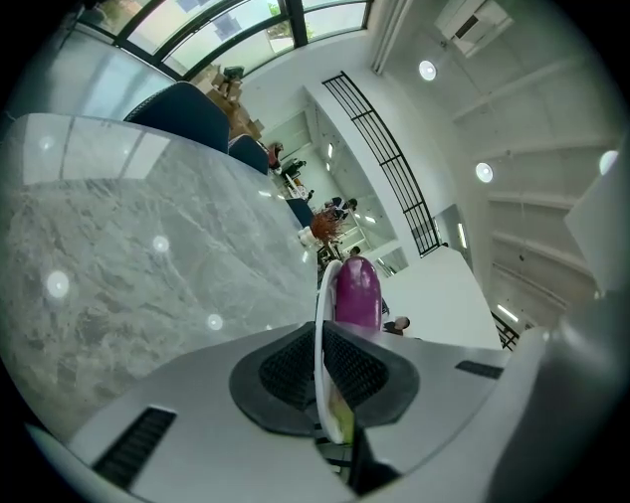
Identify whichever of the point at (x=244, y=175) and the point at (x=327, y=191) lies farther from the camera. Answer in JSON. -> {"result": "point at (x=327, y=191)"}
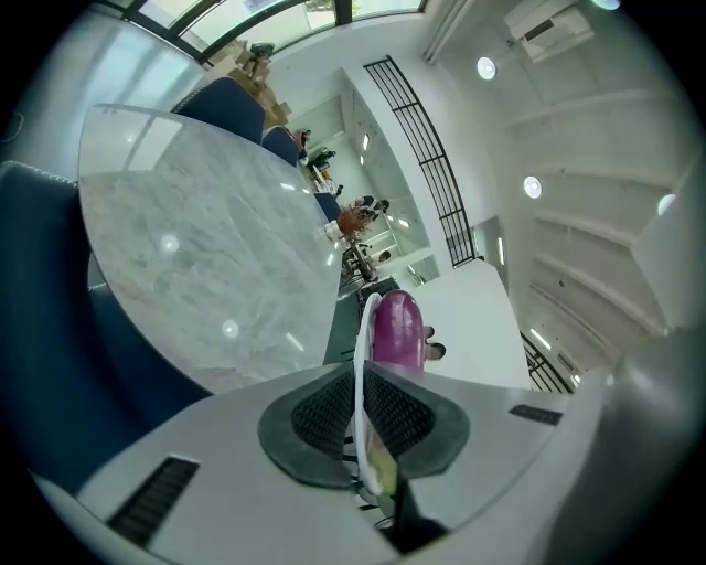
Identify whichever of the point at (x=499, y=351) and the point at (x=373, y=268) lies farther from the camera. Answer in JSON. -> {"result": "point at (x=373, y=268)"}
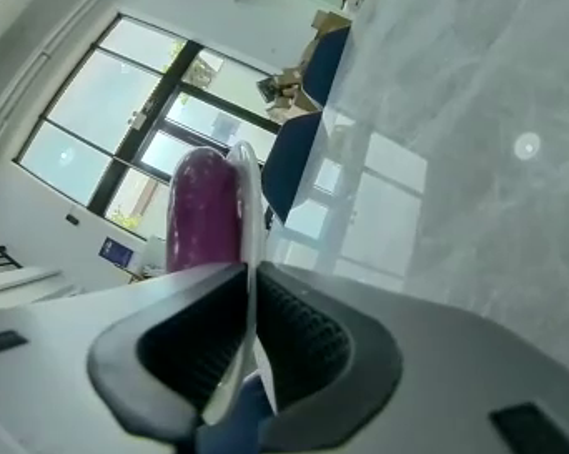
Identify whichever of the point at (x=198, y=74) and the point at (x=473, y=122) lies farther from the camera. Answer in JSON. -> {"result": "point at (x=198, y=74)"}
